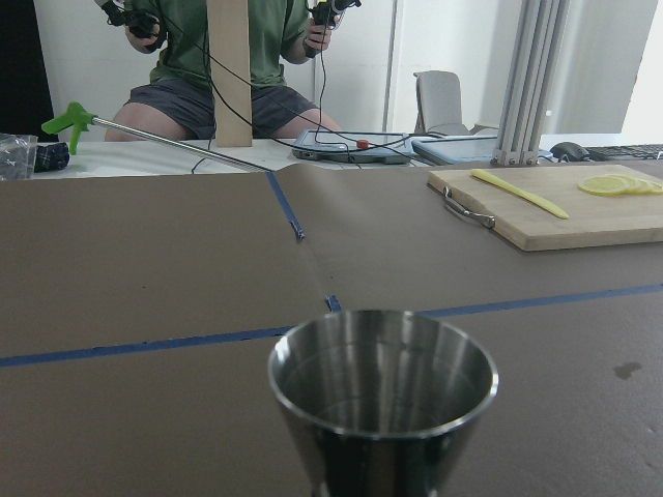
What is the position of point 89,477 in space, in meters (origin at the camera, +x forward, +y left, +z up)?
(0.227, 0.115, -0.107)

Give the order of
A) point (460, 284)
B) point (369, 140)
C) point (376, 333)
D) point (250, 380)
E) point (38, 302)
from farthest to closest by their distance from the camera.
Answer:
point (369, 140)
point (460, 284)
point (38, 302)
point (250, 380)
point (376, 333)

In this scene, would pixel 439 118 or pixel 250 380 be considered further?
pixel 439 118

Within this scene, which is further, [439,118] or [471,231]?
[439,118]

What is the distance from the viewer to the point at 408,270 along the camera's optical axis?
43.3 centimetres

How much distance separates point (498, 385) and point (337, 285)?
6.13 inches

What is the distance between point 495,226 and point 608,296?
0.480ft

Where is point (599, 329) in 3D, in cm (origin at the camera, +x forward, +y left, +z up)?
(35.7, -19.8, -5.8)

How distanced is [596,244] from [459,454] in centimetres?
40.5

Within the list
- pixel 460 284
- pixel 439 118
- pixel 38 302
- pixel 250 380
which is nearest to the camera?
pixel 250 380

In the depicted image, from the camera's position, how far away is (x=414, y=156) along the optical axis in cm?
119.4

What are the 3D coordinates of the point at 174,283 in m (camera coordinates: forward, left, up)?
(0.399, 0.130, -0.026)

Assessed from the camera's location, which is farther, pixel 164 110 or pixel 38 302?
pixel 164 110

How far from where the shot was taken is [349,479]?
0.508 ft

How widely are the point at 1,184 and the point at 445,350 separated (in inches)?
24.90

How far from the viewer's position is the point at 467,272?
1.418 ft

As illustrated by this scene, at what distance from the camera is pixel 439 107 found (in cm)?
221.2

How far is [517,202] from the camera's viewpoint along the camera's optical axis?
563 mm

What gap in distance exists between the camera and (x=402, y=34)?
8.470ft

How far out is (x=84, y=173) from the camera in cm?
100.6

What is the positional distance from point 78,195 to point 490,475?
0.548 m

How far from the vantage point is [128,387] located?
0.283m

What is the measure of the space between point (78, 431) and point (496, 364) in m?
0.250
